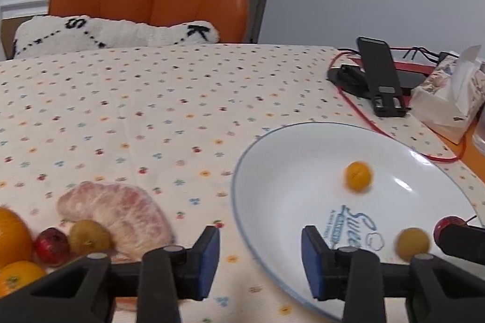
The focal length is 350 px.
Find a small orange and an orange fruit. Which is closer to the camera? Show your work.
Small orange: at (358, 175), depth ≈ 29.0 cm
Orange fruit: at (4, 239), depth ≈ 15.8 cm
Compare the depths: 15.8 < 29.0
Closer to the camera: orange fruit
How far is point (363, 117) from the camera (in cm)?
42.1
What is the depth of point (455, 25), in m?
0.852
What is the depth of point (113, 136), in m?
0.302
